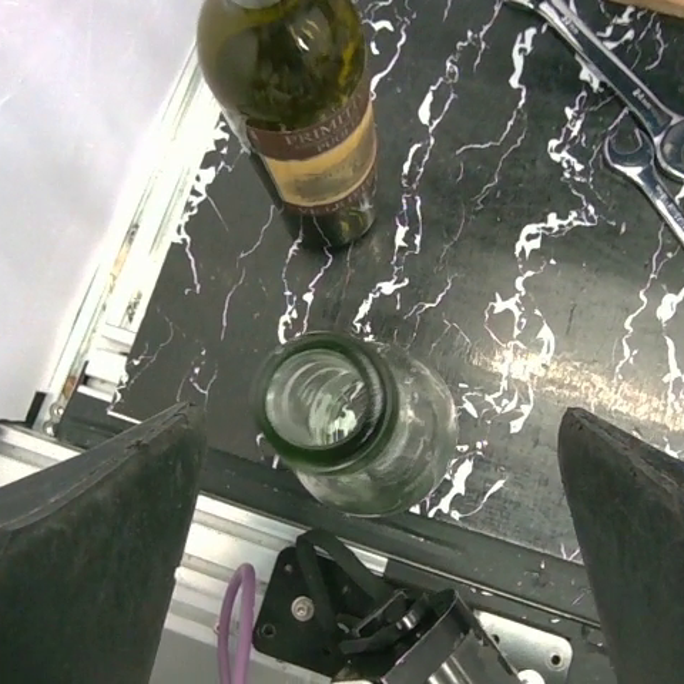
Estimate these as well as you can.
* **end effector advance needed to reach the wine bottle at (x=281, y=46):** 16.8 cm
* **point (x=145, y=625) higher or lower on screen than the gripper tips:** Lower
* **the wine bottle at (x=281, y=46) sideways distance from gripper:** Left 4.1 cm
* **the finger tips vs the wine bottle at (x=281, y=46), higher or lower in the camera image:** Lower
